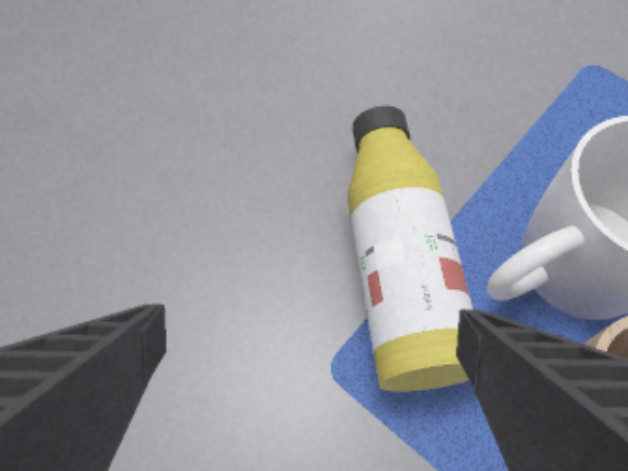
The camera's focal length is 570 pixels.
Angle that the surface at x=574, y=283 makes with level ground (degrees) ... 87°
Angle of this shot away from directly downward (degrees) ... 27°
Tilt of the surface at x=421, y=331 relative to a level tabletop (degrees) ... 16°
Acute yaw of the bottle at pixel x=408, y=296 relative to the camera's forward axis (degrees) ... 9°
